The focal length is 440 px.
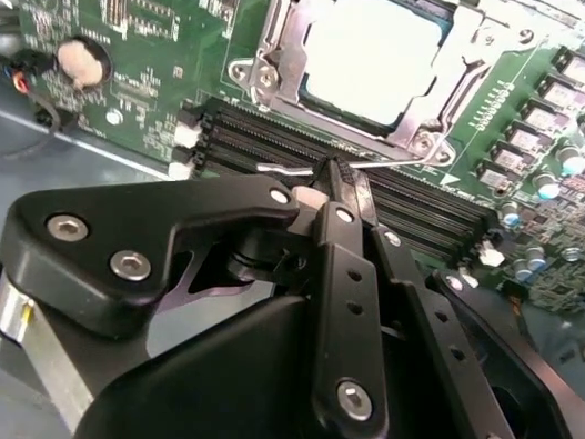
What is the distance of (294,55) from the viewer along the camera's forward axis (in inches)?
6.61

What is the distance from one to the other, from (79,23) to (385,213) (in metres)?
0.161

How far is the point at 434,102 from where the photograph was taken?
0.170 m

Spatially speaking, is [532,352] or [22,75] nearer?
[532,352]

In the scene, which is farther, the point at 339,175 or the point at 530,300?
the point at 530,300

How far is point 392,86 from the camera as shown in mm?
167

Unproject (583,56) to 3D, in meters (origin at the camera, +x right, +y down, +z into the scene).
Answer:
(0.103, -0.058, 0.150)

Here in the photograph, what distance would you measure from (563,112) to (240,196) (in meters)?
0.137

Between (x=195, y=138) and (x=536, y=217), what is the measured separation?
160 mm

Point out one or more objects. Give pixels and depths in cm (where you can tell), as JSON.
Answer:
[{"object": "thin wire lever", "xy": [391, 162]}, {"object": "cpu", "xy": [380, 45], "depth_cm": 15.8}]

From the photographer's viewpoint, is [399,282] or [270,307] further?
[399,282]

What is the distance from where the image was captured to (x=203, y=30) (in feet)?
0.579

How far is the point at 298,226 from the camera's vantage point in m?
0.117

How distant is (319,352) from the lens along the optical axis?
7.1 cm

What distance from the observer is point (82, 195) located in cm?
8.3

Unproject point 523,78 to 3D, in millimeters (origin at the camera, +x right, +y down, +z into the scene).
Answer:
(87, -53, 162)

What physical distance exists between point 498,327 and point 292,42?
0.397ft

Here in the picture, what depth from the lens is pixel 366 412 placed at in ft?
0.210
